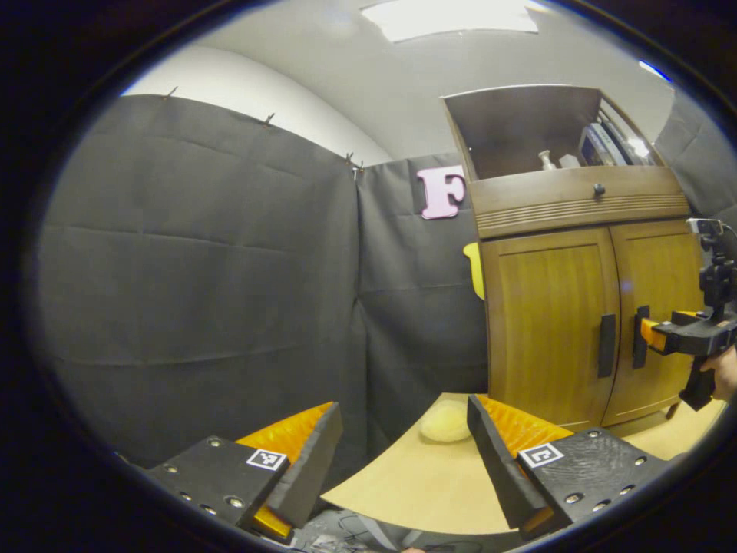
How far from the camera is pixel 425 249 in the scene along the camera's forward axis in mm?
1164

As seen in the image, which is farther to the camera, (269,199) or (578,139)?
(269,199)

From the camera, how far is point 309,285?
3.549 ft

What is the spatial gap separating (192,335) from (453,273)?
44.20 inches

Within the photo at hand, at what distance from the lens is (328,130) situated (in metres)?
1.90

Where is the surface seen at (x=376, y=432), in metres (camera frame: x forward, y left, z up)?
(1.130, -0.013, -0.991)

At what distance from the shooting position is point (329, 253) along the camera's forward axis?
1221 millimetres

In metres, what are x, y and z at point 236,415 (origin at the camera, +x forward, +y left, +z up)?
(0.691, 0.521, -0.584)

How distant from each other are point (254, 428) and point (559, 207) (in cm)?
122.6

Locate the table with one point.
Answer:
[417,484]

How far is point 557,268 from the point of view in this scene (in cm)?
35.7

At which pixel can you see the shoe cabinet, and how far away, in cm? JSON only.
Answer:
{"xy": [577, 322], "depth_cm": 32.5}

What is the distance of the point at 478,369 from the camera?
978 millimetres

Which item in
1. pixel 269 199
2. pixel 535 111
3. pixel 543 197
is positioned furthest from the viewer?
pixel 269 199

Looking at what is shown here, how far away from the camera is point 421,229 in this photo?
1193 mm

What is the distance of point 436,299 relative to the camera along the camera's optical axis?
1.10 metres

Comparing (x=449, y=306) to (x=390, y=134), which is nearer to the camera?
(x=449, y=306)

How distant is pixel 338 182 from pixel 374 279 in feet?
2.36

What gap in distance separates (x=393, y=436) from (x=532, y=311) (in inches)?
47.28
